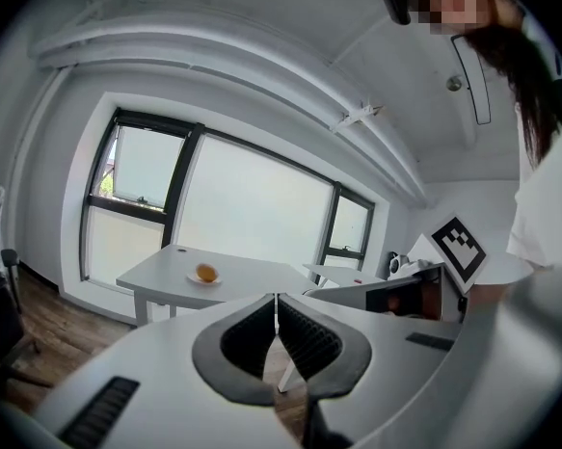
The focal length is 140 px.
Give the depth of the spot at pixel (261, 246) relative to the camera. 57.7 in
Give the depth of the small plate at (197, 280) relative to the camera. 19.1 in
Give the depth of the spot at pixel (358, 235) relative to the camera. 81.1 in
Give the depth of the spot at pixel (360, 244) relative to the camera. 82.7 in
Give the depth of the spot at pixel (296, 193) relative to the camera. 61.9 in
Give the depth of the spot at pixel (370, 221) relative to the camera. 81.9 in
